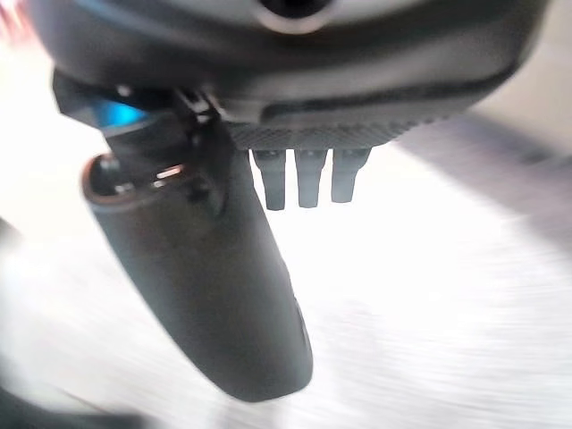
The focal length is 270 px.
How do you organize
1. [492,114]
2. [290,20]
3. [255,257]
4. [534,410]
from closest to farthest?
1. [290,20]
2. [255,257]
3. [534,410]
4. [492,114]

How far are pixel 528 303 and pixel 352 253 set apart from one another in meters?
0.250

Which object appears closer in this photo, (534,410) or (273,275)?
(273,275)

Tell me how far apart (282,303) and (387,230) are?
1.532 ft

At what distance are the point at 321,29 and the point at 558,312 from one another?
47.1 centimetres

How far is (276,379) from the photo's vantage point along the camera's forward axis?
8.6cm

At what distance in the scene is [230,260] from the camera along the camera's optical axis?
0.216 feet

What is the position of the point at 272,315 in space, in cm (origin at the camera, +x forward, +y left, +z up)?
(7.8, 0.4, -2.7)

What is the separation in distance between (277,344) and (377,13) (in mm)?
82

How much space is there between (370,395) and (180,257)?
392 millimetres

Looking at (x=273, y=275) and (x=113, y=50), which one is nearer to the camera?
(x=113, y=50)

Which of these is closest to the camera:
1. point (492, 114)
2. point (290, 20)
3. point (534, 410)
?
point (290, 20)

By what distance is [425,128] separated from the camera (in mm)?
657

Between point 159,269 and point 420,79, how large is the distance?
0.066m

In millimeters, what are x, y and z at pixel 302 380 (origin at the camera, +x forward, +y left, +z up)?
(95, -6, -55)

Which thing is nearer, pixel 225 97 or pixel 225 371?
pixel 225 97

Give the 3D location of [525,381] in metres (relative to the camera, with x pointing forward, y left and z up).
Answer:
(0.308, -0.278, -0.183)

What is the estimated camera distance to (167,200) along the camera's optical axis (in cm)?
5.4

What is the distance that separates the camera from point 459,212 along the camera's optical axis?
0.476 metres

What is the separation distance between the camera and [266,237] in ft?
0.246

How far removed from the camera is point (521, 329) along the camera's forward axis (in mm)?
339

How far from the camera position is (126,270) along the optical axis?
6.4 centimetres

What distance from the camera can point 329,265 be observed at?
1.650 ft
